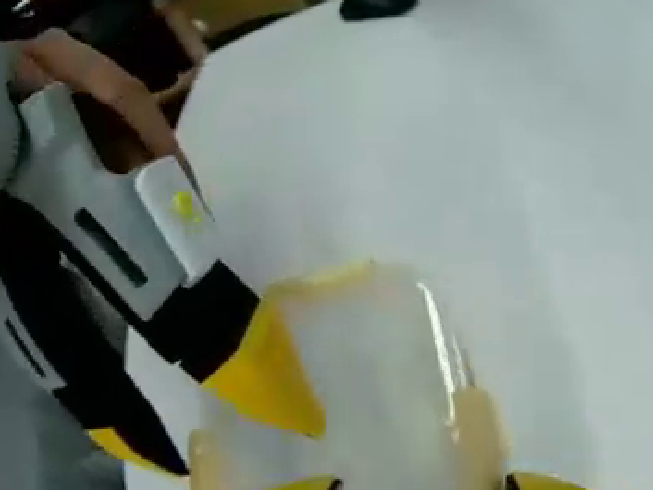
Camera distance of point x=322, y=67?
~15.6 inches.
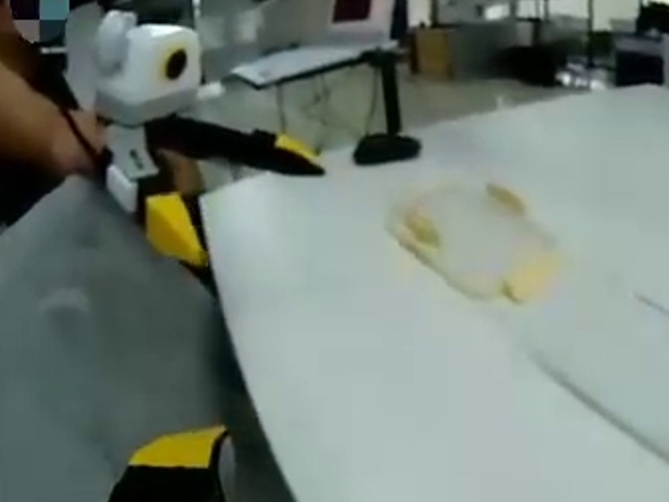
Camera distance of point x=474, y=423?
~8.5 inches.
